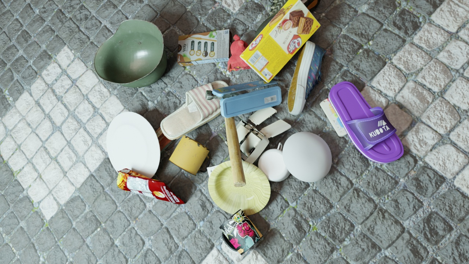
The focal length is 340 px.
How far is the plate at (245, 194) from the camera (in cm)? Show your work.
Edge pixels: (208, 187), (270, 187)
True size across the line of sight ~ 18.6 cm
Apparent size = 270 - 208 = 62 px
Distance = focal length * true size / apparent size = 340 * 18.6 / 62 = 102.0 cm
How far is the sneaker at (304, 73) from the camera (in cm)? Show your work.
Edge pixels: (314, 43), (292, 115)
True size across the line of sight ~ 22.7 cm
Apparent size = sqrt((314 - 292)**2 + (115 - 43)**2) = 75 px
Distance = focal length * true size / apparent size = 340 * 22.7 / 75 = 102.9 cm
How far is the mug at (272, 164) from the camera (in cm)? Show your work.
Edge pixels: (268, 149), (277, 182)
True size across the line of sight ~ 9.9 cm
Apparent size = sqrt((277 - 268)**2 + (182 - 149)**2) = 34 px
Distance = focal length * true size / apparent size = 340 * 9.9 / 34 = 99.0 cm
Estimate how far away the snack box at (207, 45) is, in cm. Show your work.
Edge pixels: (177, 51), (229, 44)
True size across the line of sight ~ 18.0 cm
Apparent size = sqrt((229 - 177)**2 + (51 - 44)**2) = 52 px
Distance = focal length * true size / apparent size = 340 * 18.0 / 52 = 117.7 cm
